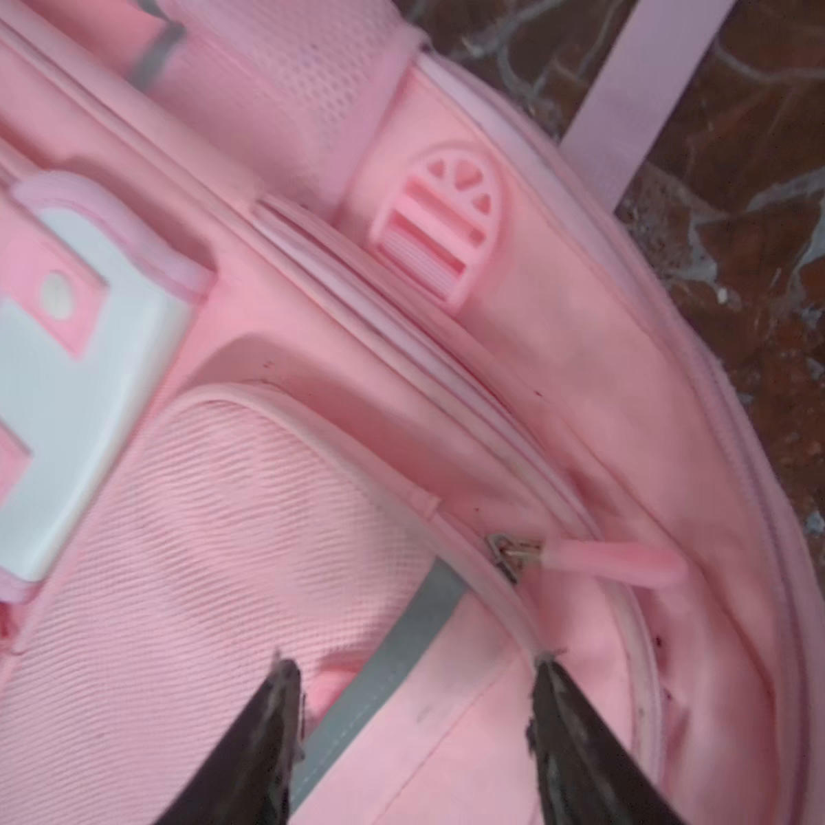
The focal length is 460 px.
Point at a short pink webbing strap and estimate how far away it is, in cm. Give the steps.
Pixel: (669, 29)
Opposite edges: (604, 66), (674, 106)
Size in pixels = √((674 - 604)² + (106 - 66)²) = 81 px
Actual size ≈ 2.6 cm
Depth = focal length × actual size / size in pixels = 460 × 2.6 / 81 = 14.8 cm
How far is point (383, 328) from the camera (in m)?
0.118
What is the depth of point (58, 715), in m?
0.138
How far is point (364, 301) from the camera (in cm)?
11.9
